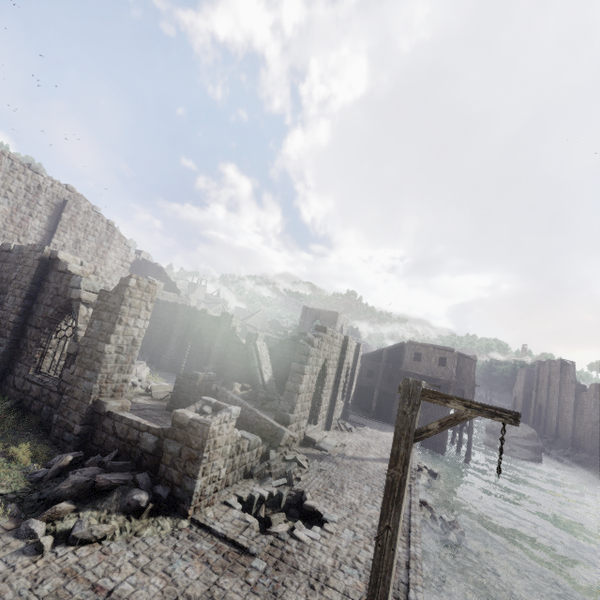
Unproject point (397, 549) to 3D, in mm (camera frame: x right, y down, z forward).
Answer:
(1390, 3578, 4297)

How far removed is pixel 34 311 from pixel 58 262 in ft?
7.18

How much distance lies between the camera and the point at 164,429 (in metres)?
8.83

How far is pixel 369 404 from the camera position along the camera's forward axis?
3766cm

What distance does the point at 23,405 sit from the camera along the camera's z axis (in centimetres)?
1021

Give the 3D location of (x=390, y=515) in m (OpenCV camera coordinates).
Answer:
(1.30, 3.10, 4.32)

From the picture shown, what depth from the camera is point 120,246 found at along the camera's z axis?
86.0 feet

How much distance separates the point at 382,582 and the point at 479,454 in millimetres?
35557

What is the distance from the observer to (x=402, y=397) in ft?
15.2

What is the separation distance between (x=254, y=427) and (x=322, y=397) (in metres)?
6.78

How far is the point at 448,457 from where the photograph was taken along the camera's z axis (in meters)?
28.9

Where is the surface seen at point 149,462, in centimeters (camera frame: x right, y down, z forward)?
(-438, 474, 874)

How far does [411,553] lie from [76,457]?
990cm

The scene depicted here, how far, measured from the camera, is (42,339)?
11797mm

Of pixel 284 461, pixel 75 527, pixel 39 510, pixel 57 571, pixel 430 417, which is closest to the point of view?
pixel 57 571

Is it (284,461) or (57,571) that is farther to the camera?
(284,461)

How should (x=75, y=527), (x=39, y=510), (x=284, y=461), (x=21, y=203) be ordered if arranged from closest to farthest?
(x=75, y=527), (x=39, y=510), (x=284, y=461), (x=21, y=203)

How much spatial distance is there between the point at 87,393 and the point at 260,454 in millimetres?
6445

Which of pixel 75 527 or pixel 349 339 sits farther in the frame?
pixel 349 339

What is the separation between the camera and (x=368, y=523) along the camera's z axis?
969 cm

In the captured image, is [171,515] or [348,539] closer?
[171,515]

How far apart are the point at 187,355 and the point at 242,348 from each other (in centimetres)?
575

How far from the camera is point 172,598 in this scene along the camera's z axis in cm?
546
